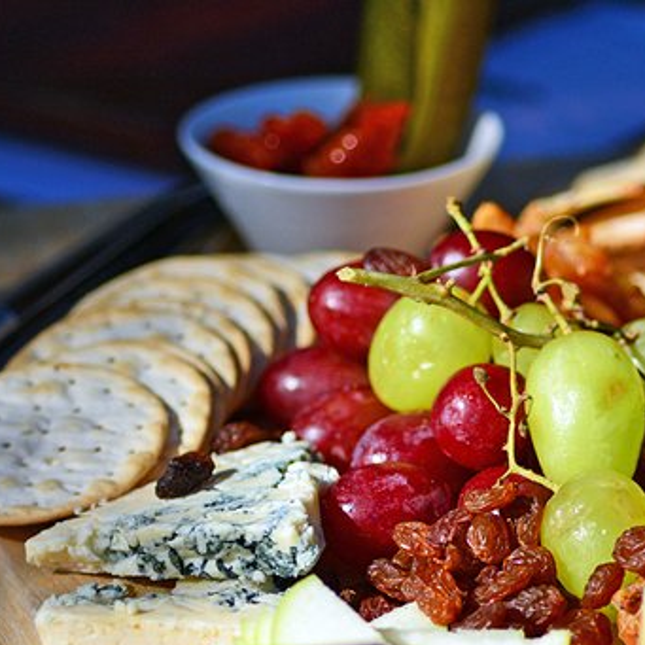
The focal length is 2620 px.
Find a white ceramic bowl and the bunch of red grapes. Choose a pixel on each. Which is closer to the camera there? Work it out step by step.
White ceramic bowl: at (326, 197), depth ~ 67.2 cm
Bunch of red grapes: at (379, 432), depth ~ 55.8 cm
Depths: 55.8 < 67.2
Closer: bunch of red grapes
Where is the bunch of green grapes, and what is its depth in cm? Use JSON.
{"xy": [560, 400], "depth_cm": 52.6}
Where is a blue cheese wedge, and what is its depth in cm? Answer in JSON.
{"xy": [205, 522], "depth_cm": 52.7}
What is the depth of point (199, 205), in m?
0.720
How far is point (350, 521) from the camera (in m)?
0.537
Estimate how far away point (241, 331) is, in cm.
61.3
